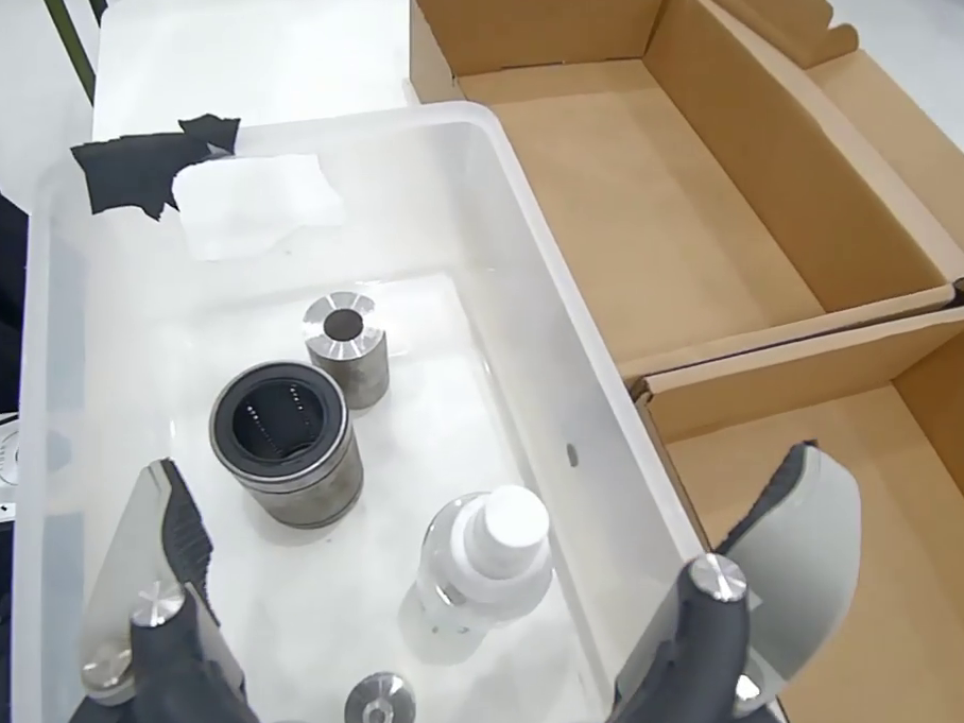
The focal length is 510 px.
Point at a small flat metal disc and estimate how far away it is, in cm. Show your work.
Position in the image: (379, 709)
Opposite edges: (344, 710), (415, 710)
Size in the image = 415 − 344 = 71 px
Real size ≈ 2.5 cm
Distance = focal length × real size ÷ size in the image = 510 × 2.5 ÷ 71 = 18.0 cm
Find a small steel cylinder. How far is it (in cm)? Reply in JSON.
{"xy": [347, 346], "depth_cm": 22.9}
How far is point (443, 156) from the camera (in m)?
0.244
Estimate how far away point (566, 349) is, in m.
0.195
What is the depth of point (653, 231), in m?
0.335
